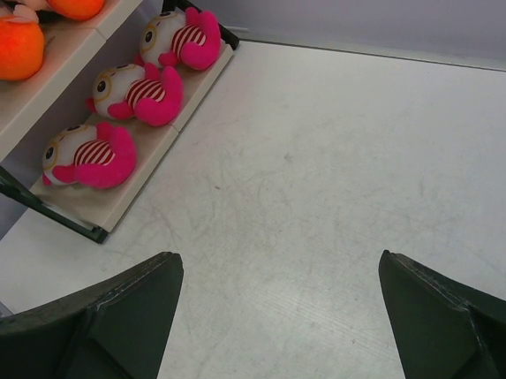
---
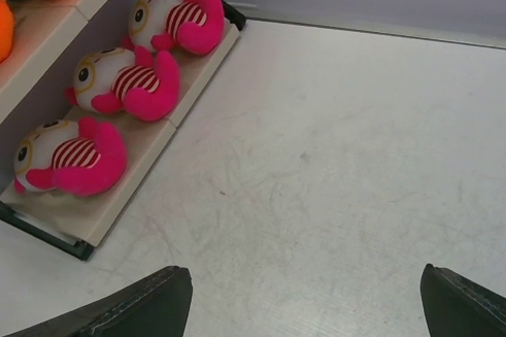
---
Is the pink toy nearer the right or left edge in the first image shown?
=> left
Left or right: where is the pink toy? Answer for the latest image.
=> left
